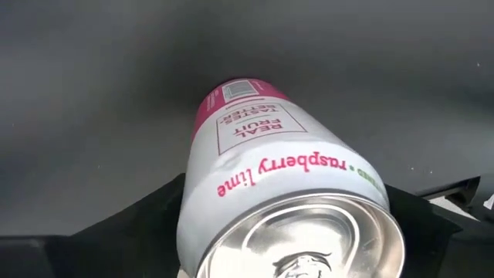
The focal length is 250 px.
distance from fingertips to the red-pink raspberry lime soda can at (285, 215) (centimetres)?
4.6 cm.
